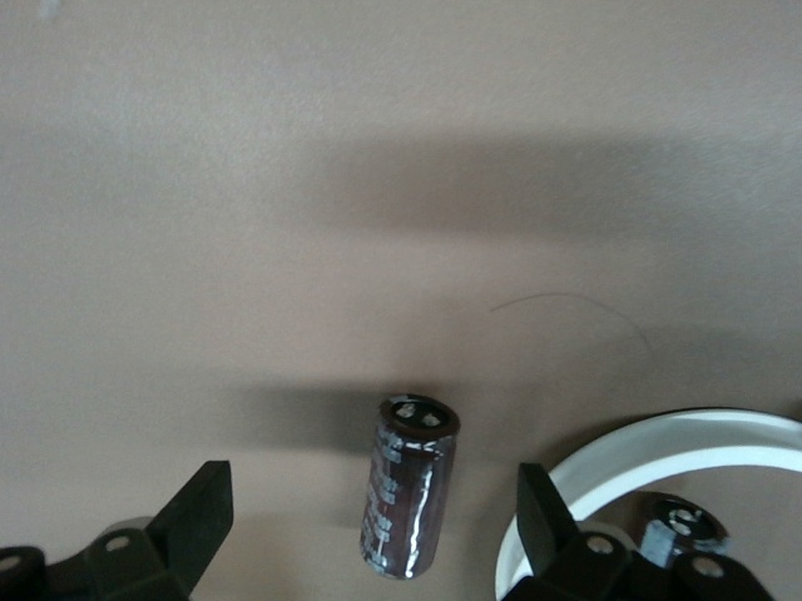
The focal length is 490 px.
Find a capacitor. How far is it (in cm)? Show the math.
Pixel: (407, 486)
Opposite edges: (392, 576), (423, 396)
Apparent size = sqrt((423 - 392)^2 + (576 - 396)^2) = 183 px
Actual size: about 6.7 cm
Depth = focal length * actual size / apparent size = 490 * 6.7 / 183 = 17.9 cm
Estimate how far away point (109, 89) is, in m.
0.16
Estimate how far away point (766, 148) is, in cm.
15.7
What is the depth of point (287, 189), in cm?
16.7
